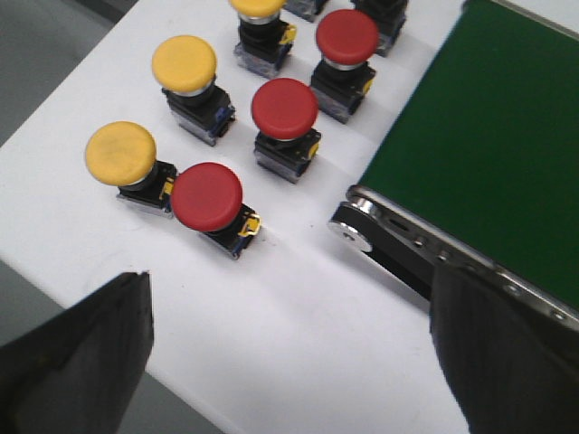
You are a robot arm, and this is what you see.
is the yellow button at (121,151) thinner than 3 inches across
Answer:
yep
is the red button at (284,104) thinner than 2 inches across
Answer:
yep
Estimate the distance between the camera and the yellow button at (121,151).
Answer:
9.5 inches
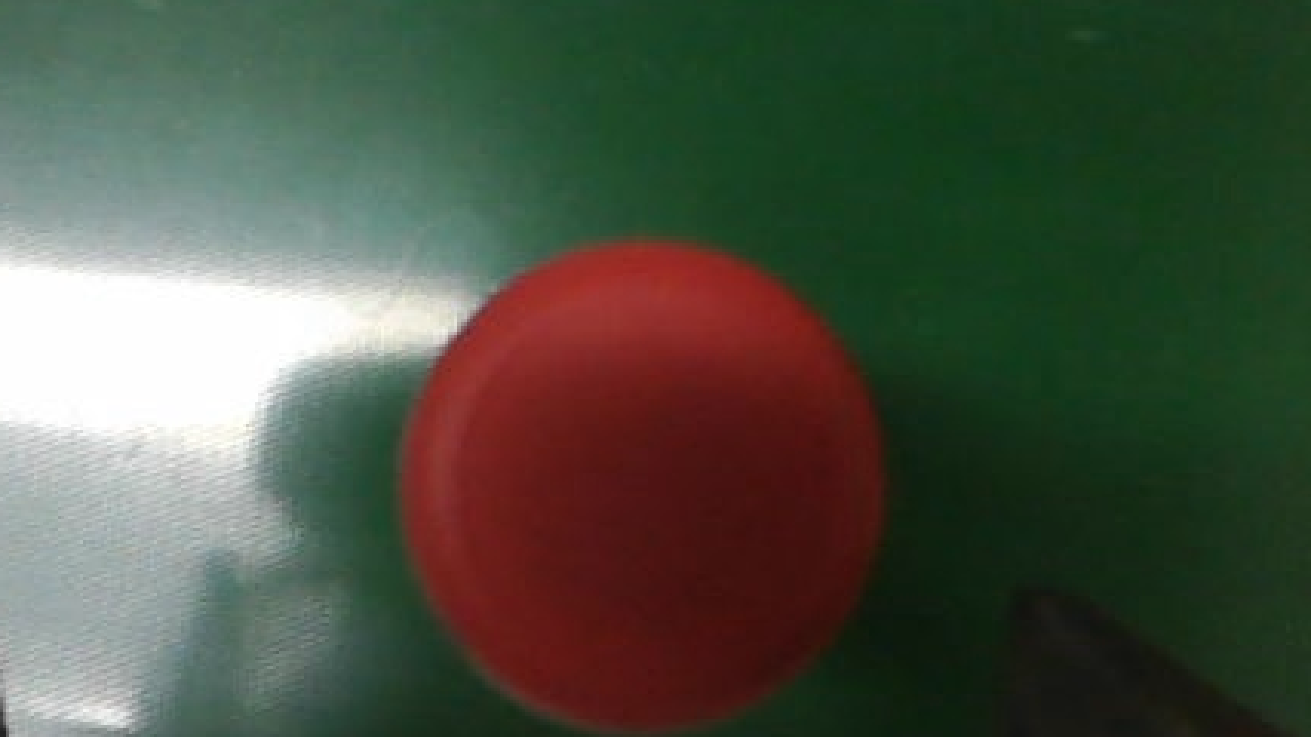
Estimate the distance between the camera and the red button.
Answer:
5.3 inches
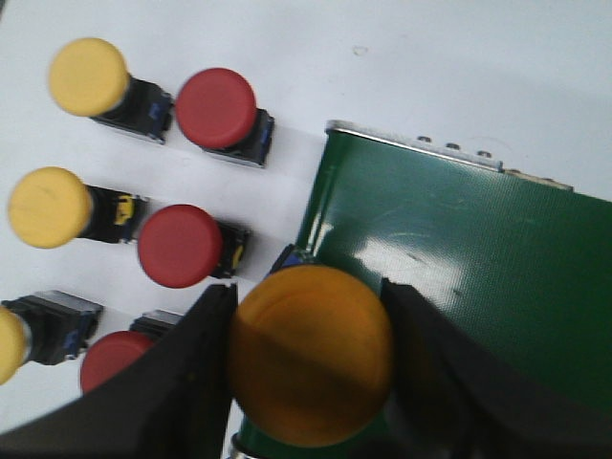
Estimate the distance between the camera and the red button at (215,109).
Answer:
8.5 inches
